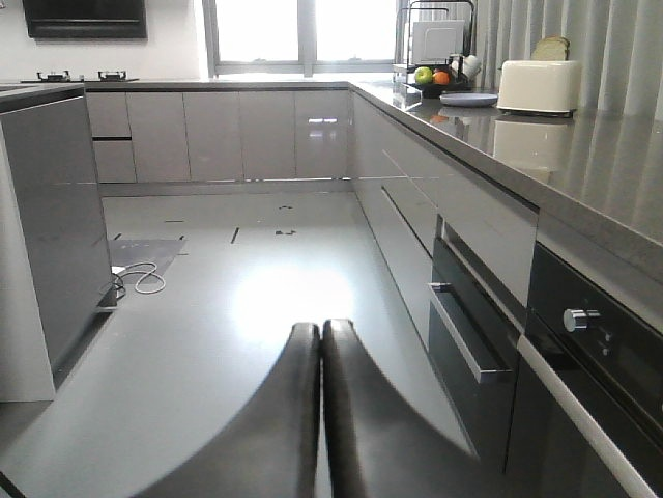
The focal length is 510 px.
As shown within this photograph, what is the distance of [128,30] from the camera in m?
3.803

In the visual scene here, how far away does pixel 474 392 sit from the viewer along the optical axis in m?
1.157

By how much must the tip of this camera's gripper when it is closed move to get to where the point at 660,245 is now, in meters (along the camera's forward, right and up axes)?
(0.401, 0.345, 0.011)

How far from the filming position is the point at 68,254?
167.3 cm

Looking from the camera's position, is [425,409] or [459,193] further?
[425,409]

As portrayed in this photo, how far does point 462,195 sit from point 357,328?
2.867 feet

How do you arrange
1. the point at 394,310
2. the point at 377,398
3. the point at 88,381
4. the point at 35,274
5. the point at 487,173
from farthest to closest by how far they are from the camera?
1. the point at 394,310
2. the point at 88,381
3. the point at 35,274
4. the point at 487,173
5. the point at 377,398

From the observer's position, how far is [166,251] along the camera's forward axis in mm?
2679

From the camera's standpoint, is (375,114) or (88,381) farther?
(375,114)

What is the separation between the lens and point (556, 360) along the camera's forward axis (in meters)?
0.754

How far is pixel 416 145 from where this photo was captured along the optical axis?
1.592 metres

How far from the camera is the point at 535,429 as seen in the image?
2.802 feet

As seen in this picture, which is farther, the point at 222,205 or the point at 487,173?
the point at 222,205

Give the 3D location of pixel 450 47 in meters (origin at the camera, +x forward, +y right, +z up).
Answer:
(2.799, 0.713, 0.976)

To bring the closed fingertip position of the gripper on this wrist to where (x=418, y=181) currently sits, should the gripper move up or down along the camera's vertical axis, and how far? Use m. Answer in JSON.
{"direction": "up", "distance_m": 0.173}

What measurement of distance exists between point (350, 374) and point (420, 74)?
2158mm

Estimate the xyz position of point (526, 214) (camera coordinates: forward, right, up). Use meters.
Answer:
(0.830, 0.335, 0.020)

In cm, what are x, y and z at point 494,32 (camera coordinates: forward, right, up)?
(248.1, 84.5, 93.3)

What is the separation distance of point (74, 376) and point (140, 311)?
43.2 centimetres

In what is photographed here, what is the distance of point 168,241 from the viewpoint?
2.820 metres

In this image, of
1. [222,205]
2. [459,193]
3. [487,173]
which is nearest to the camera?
[487,173]

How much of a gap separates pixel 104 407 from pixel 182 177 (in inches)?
93.77

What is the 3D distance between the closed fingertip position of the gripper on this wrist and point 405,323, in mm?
1856

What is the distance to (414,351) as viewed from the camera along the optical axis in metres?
1.738

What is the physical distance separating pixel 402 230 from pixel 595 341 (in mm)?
1279

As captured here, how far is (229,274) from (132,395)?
90.0 centimetres

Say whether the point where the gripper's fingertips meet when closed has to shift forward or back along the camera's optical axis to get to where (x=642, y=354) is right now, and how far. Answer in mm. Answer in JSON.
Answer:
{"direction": "forward", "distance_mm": 446}
